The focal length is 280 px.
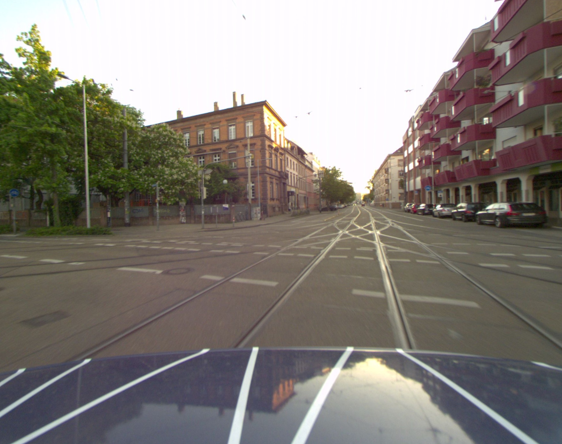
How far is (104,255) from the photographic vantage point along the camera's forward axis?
32.0 feet

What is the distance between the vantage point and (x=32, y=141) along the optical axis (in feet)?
50.9

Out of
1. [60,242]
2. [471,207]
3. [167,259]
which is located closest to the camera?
[167,259]

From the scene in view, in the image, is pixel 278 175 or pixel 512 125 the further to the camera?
pixel 278 175

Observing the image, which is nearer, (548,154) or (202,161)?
(548,154)

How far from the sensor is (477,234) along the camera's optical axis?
46.9 ft

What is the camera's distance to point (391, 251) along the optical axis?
398 inches

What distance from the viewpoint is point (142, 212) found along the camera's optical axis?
930 inches

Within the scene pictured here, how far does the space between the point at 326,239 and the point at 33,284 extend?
10.7m

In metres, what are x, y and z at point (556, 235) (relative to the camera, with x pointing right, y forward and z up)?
(12.02, 13.61, -0.57)

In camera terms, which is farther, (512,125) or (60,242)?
(512,125)

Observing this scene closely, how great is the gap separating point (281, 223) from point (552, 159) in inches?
714

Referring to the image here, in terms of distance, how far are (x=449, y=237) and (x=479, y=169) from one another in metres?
12.8

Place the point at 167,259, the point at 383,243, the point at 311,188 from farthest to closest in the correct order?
the point at 311,188 > the point at 383,243 > the point at 167,259

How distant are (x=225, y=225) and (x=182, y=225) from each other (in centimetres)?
362

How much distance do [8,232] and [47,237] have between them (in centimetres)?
777

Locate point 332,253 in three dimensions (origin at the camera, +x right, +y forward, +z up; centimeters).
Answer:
(170, 990, -106)

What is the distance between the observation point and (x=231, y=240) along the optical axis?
45.2 ft

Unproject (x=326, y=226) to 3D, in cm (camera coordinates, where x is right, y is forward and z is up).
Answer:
(321, 2127, -26)

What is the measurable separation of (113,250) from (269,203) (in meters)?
27.4

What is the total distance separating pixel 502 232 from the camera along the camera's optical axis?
1515 centimetres

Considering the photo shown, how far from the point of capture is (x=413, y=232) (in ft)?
52.2

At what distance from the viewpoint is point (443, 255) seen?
9237mm
